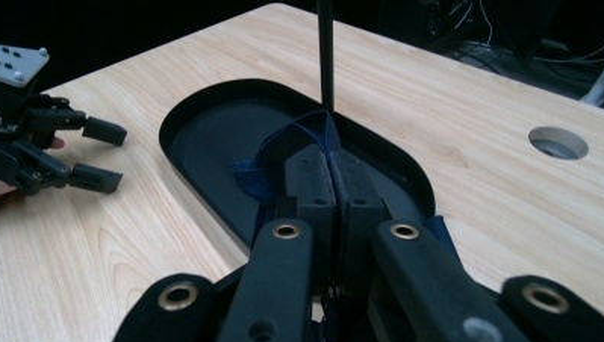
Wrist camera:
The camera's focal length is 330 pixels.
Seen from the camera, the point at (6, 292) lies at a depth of 25.3 cm.
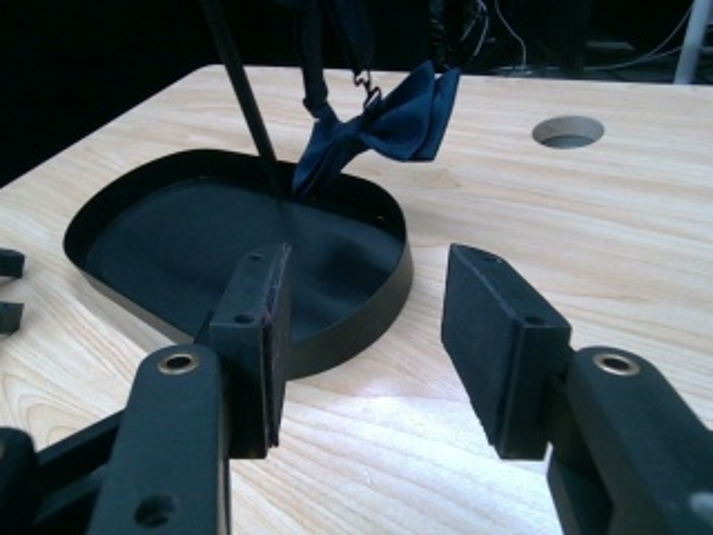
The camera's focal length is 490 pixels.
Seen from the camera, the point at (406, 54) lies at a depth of 161.2 cm.
